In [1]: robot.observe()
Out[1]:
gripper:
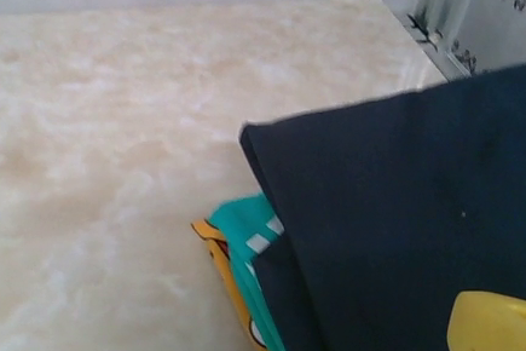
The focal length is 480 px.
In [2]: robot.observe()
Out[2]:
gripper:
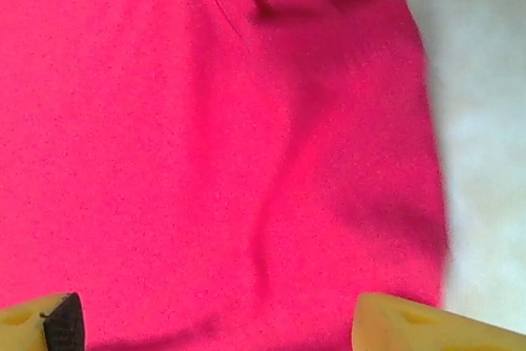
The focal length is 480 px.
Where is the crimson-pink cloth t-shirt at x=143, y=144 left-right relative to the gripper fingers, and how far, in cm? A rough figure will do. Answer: left: 4 centimetres
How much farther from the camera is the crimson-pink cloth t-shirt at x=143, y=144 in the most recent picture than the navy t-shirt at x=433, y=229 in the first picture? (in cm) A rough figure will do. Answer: 8 centimetres
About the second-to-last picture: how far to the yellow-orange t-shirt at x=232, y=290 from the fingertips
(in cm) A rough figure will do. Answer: 14 centimetres
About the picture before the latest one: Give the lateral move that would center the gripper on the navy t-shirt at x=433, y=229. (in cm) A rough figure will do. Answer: right: 9 centimetres
